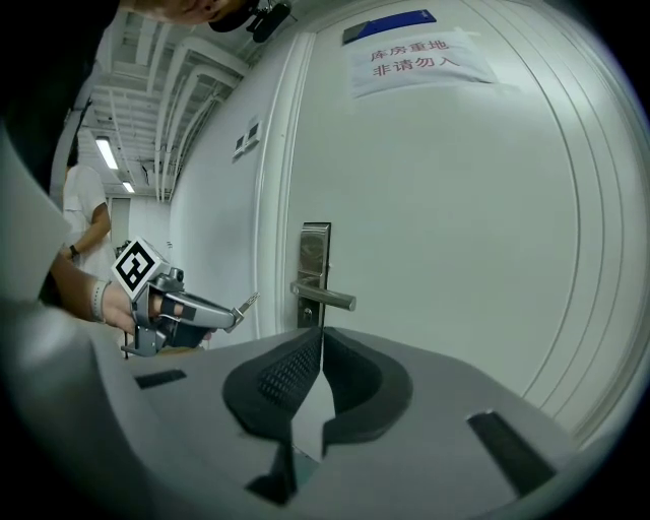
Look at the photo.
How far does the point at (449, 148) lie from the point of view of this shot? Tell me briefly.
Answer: 6.8in, roughly.
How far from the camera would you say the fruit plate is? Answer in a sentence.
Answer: There isn't a fruit plate in this view.
